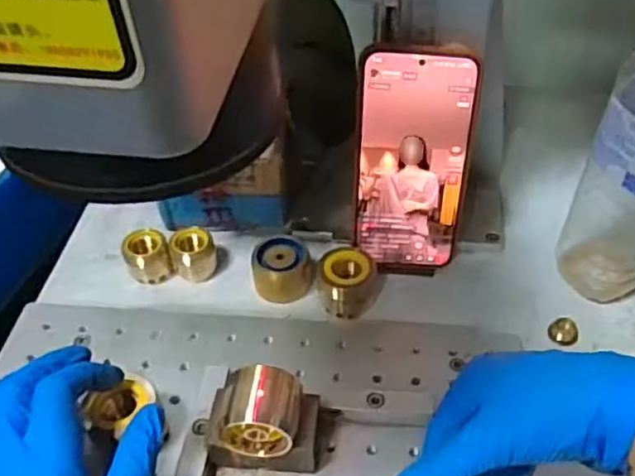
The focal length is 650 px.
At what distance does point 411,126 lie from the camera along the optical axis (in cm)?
42.5

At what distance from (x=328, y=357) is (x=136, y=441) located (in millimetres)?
143

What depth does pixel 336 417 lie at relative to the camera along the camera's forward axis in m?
0.397

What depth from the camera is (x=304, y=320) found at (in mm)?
462

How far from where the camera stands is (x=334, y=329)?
17.83 inches

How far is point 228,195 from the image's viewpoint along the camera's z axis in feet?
1.665

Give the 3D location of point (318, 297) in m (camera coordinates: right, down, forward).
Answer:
(0.003, 0.043, 0.469)

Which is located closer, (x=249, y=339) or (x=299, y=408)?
(x=299, y=408)

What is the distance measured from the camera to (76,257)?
51.5cm

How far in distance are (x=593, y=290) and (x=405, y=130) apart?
0.189 metres

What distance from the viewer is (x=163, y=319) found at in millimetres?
465

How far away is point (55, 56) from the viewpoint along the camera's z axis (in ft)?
0.402

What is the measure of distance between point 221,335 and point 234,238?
0.314 ft

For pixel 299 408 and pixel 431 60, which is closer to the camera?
pixel 299 408

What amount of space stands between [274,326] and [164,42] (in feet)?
1.139

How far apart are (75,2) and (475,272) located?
408mm

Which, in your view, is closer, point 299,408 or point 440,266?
point 299,408

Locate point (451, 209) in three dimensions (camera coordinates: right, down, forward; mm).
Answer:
(97, -20, 458)

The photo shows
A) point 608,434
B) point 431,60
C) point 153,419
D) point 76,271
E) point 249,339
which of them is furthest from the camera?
point 76,271

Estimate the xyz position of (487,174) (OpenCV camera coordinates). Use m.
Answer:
(0.138, -0.051, 0.515)

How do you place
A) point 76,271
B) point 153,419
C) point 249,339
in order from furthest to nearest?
1. point 76,271
2. point 249,339
3. point 153,419

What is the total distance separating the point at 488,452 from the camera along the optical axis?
29.2 cm

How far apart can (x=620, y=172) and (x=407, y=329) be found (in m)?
0.172
